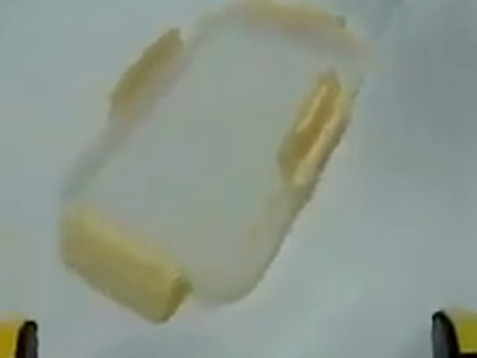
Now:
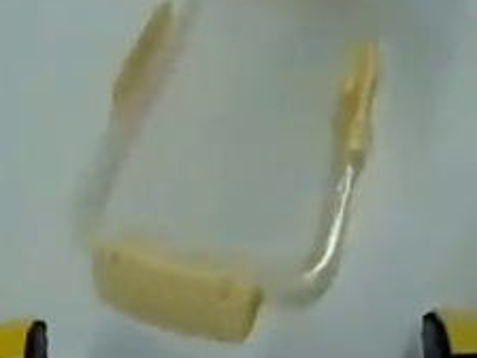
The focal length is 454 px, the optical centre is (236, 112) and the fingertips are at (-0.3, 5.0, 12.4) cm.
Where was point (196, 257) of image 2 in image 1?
[143, 242]
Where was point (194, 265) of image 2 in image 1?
[141, 248]
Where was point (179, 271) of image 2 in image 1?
[128, 251]
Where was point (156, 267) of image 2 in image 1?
[111, 243]
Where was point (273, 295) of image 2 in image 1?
[200, 288]
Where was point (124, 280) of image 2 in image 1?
[83, 250]
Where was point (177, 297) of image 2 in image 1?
[120, 272]
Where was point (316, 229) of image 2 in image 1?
[246, 243]
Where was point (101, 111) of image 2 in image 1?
[100, 112]
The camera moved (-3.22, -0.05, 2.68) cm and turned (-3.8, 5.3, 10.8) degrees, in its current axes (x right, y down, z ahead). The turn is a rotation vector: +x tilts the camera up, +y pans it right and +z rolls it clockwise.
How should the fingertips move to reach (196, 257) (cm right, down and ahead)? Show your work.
Same point in image 1: (143, 242)
Lens distortion: small
With the camera's turn undone = (143, 242) rotated by (3.8, -5.3, -10.8) degrees = (124, 231)
Shift in x = 124 - 196 = -72 px
Pixels from centre = 124 - 236 = -112 px
Depth = (focal length * move right - pixels from centre * move ahead) / shift = (454 * (-3.22) - (-112) * 2.68) / (-72) = (-1461.88 - (-300.16)) / (-72) = -1161.72 / (-72) = 16.1 cm
Right of the camera ≈ -1.5 cm
Down from the camera ≈ 5.3 cm
Offset = (right, down, depth) - fingertips = (-1.5, 5.3, 16.1) - (-0.3, 5.0, 12.4) = (-1.2, 0.3, 3.7) cm
Would closing now pinch that exact spot? no
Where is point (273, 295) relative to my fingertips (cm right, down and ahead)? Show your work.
Same point in image 1: (200, 288)
Lens distortion: large, but it has little effect on this depth
With the camera's turn undone = (200, 288) rotated by (3.8, -5.3, -10.8) degrees = (189, 263)
Shift in x = 189 - 273 = -84 px
Pixels from centre = 189 - 236 = -47 px
Depth = (focal length * move right - pixels from centre * move ahead) / shift = (454 * (-3.22) - (-47) * 2.68) / (-84) = (-1461.88 - (-125.96)) / (-84) = -1335.92 / (-84) = 15.9 cm
Right of the camera ≈ 1.4 cm
Down from the camera ≈ 6.7 cm
Offset = (right, down, depth) - fingertips = (1.4, 6.7, 15.9) - (-0.3, 5.0, 12.4) = (1.7, 1.7, 3.5) cm
Would closing now pinch that exact spot? no
